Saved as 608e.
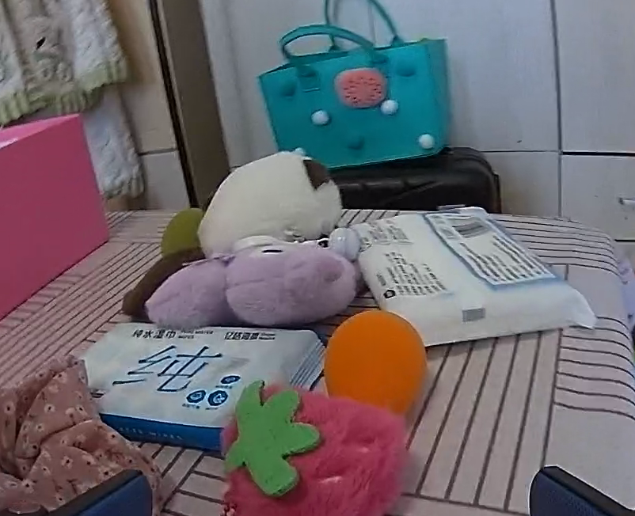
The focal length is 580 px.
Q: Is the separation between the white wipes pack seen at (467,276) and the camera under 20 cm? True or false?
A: false
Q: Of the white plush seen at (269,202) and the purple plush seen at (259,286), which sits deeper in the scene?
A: the white plush
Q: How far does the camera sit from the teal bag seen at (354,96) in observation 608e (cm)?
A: 97.4 cm
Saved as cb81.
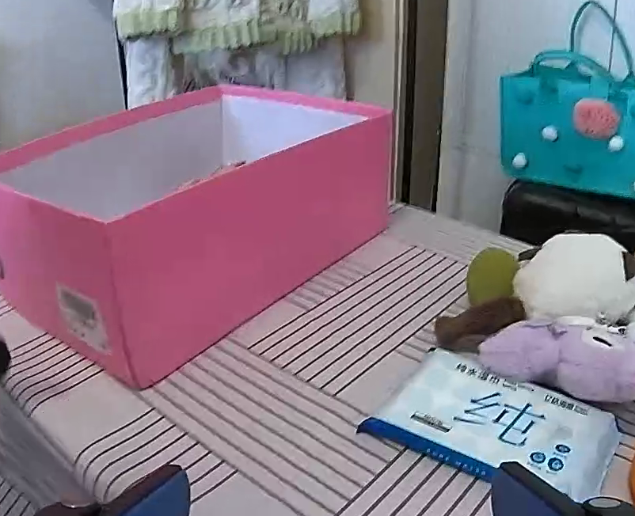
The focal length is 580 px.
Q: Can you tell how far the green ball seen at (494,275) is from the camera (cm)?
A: 40.1 cm
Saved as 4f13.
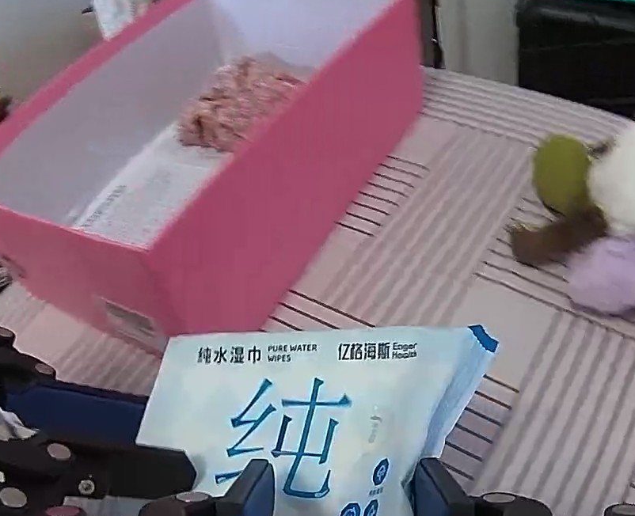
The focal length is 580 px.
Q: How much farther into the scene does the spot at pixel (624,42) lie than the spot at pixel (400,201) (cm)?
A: 43.9 cm
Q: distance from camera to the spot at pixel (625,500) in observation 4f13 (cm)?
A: 23.1 cm
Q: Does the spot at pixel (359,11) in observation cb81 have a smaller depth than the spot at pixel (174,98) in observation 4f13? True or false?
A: false
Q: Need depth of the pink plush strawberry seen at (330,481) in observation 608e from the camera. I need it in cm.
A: 15.4 cm
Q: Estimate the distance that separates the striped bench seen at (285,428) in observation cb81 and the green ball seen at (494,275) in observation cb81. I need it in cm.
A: 18.7 cm
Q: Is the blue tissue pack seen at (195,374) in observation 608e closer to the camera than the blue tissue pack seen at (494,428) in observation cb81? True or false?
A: true
